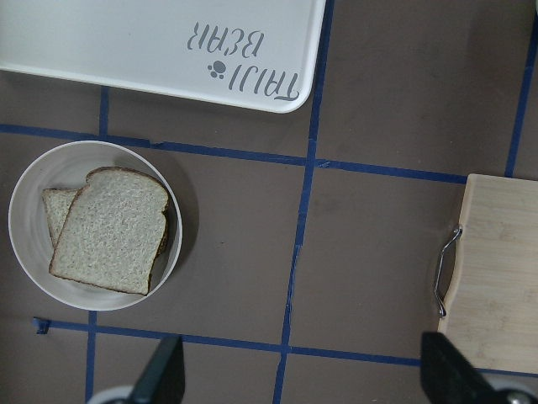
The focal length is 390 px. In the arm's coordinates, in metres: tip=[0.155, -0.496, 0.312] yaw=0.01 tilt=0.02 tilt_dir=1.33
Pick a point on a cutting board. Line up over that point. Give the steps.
Cutting board: pixel (490, 323)
Where the gripper would land: (280, 226)
Offset right in the image ≈ 0.251 m
Offset up in the image ≈ -0.123 m
Image right, in the arm's axes = (cos(yaw), sin(yaw)) = (cos(0.01), sin(0.01)) = (1.000, 0.010)
Image up, in the arm's axes = (-sin(yaw), cos(yaw)) = (-0.010, 1.000)
Move = offset right × image right + offset up × image up = 0.251 × (1.000, 0.010) + (-0.123) × (-0.010, 1.000) = (0.252, -0.120) m
Target = tip + move = (0.155, -0.496) + (0.252, -0.120) = (0.407, -0.616) m
Length of the move = √(0.252² + (-0.120)²) = 0.279 m
Lined up already (within 0.02 m)? 0.279 ≥ 0.02, so no
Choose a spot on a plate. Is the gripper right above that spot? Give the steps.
Plate: pixel (64, 166)
Where the gripper would land: (280, 226)
Offset right in the image ≈ -0.246 m
Offset up in the image ≈ 0.079 m
Image right, in the arm's axes = (cos(yaw), sin(yaw)) = (cos(0.01), sin(0.01)) = (1.000, 0.010)
Image up, in the arm's axes = (-sin(yaw), cos(yaw)) = (-0.010, 1.000)
Move = offset right × image right + offset up × image up = -0.246 × (1.000, 0.010) + 0.079 × (-0.010, 1.000) = (-0.247, 0.077) m
Target = tip + move = (0.155, -0.496) + (-0.247, 0.077) = (-0.092, -0.419) m
Length of the move = √((-0.247)² + 0.077²) = 0.259 m
Lined up (within 0.02 m)? 0.259 ≥ 0.02, so no
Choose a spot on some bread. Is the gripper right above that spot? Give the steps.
Bread: pixel (113, 233)
Where the gripper would land: (280, 226)
Offset right in the image ≈ -0.182 m
Offset up in the image ≈ 0.005 m
Image right, in the arm's axes = (cos(yaw), sin(yaw)) = (cos(0.01), sin(0.01)) = (1.000, 0.010)
Image up, in the arm's axes = (-sin(yaw), cos(yaw)) = (-0.010, 1.000)
Move = offset right × image right + offset up × image up = -0.182 × (1.000, 0.010) + 0.005 × (-0.010, 1.000) = (-0.182, 0.003) m
Target = tip + move = (0.155, -0.496) + (-0.182, 0.003) = (-0.027, -0.493) m
Length of the move = √((-0.182)² + 0.003²) = 0.182 m
Lined up (within 0.02 m)? 0.182 ≥ 0.02, so no
